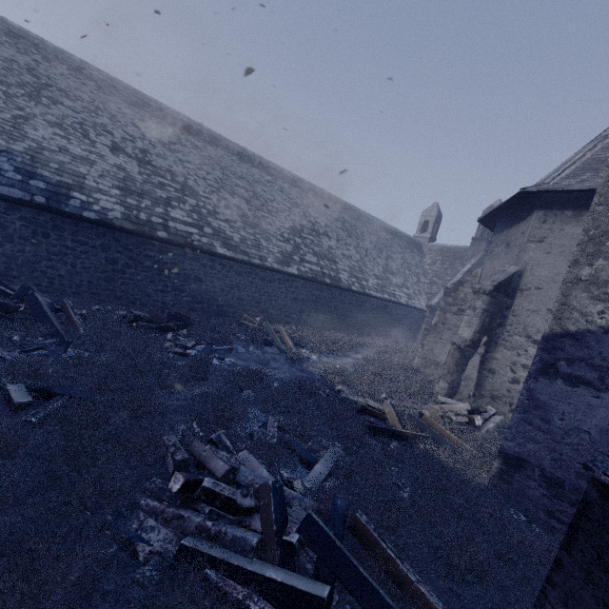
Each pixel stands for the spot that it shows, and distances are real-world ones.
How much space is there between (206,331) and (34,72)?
11.3 m

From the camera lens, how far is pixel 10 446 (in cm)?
343

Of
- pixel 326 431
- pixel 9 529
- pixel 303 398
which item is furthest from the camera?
pixel 303 398

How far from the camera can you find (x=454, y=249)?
88.6 feet

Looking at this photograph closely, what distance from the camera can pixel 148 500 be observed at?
10.9 ft

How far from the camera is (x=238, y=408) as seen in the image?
551cm

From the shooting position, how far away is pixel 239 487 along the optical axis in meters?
3.43

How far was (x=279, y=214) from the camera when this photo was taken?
16250 mm

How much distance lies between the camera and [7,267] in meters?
8.40

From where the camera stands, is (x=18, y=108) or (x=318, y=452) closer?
(x=318, y=452)

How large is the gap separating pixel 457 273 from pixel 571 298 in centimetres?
2031

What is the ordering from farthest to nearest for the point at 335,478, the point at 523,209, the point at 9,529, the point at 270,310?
the point at 270,310 → the point at 523,209 → the point at 335,478 → the point at 9,529

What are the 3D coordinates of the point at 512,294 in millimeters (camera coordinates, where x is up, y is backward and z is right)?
(311, -9469, 6465)

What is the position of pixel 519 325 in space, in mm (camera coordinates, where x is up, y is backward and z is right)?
(-657, -9344, 6584)

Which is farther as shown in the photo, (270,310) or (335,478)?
(270,310)

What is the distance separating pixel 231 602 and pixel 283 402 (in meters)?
4.10

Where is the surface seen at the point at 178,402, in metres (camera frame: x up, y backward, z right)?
(-1.84, -5.75, -2.38)

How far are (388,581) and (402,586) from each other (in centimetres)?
15

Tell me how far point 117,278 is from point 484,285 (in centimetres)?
1180

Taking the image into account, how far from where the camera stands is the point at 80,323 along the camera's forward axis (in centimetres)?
721

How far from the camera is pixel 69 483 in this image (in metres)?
3.07

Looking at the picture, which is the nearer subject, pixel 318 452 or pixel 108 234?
pixel 318 452

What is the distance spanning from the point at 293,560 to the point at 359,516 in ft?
2.68
